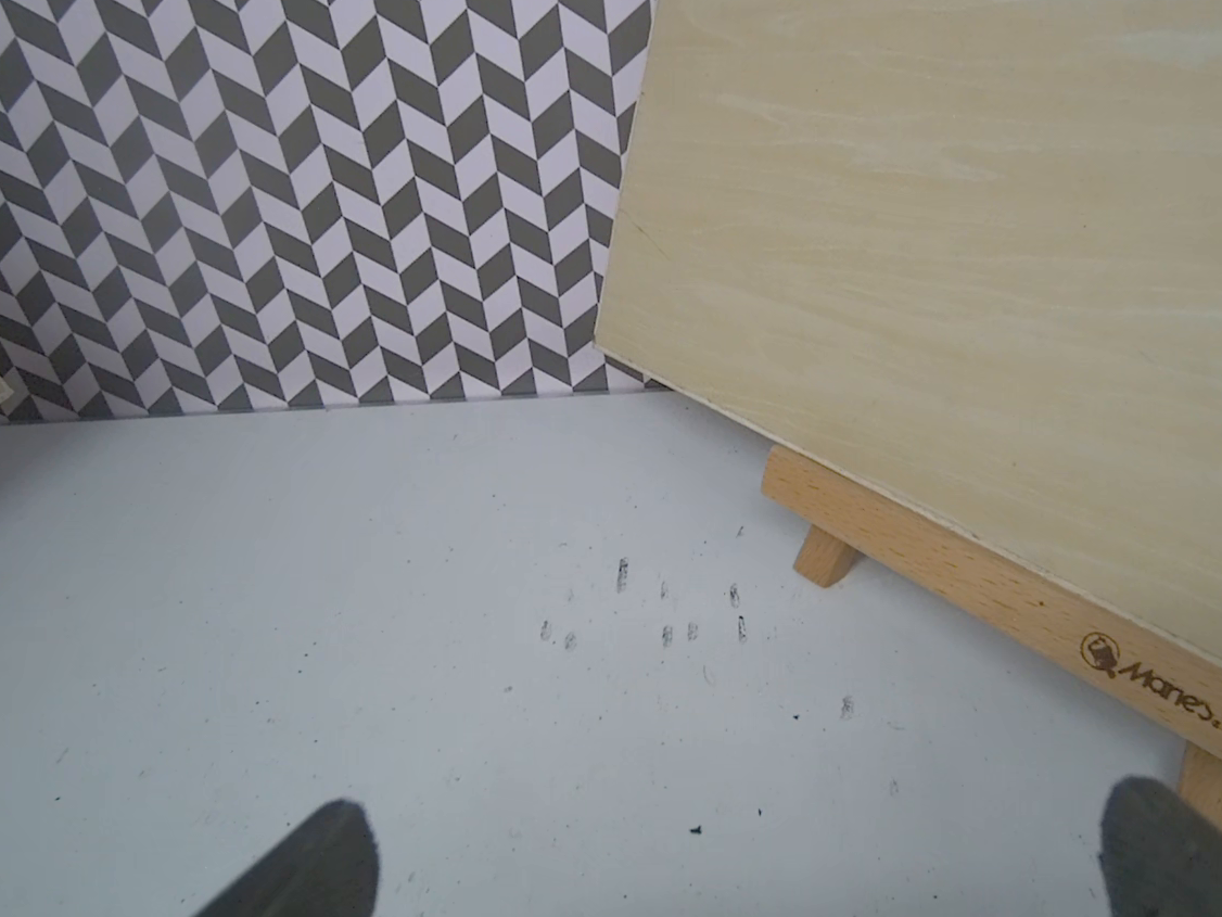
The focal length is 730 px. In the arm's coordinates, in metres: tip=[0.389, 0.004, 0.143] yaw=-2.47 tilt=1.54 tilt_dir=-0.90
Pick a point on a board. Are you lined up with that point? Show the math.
Board: at (1147, 213)
Spot straight below the gripper: below the picture
Error right in the picture ~ 0.134 m
Error up in the picture ~ 0.154 m
Picture right, in the arm's axes = (cos(yaw), sin(yaw)) = (cos(-2.47), sin(-2.47)) = (-0.783, -0.622)
Picture up, in the arm's axes = (-sin(yaw), cos(yaw)) = (0.622, -0.783)
Move = error right * picture right + error up * picture up = 0.134 * (-0.783, -0.622) + 0.154 * (0.622, -0.783) = (-0.009, -0.204) m
Target = tip + move = (0.389, 0.004) + (-0.009, -0.204) = (0.380, -0.200) m
Distance to move = sqrt((-0.009)**2 + (-0.204)**2) = 0.204 m
Lined up (within 0.02 m)? 0.204 >= 0.02, so no
